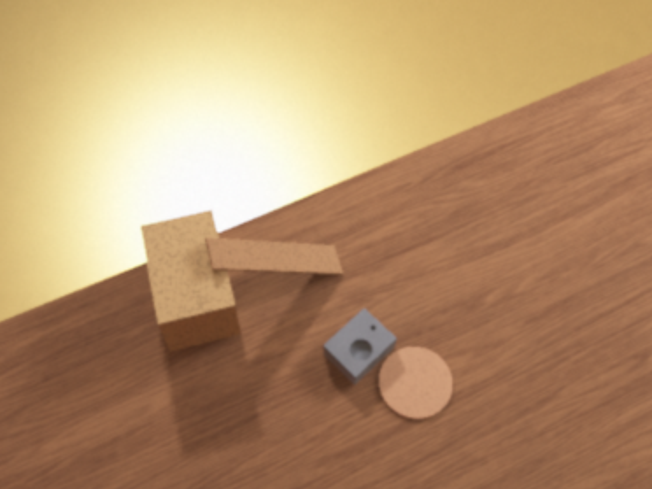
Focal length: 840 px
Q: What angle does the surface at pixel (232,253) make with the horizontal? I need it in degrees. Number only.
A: 32
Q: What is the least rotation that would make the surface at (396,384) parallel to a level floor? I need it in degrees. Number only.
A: 0
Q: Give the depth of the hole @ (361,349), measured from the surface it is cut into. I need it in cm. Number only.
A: 0.8
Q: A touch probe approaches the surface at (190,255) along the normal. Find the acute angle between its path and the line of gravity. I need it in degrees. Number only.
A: 0
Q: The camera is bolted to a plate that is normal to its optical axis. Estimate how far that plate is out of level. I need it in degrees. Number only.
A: 27
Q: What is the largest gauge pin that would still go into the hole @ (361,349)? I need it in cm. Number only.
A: 2.7
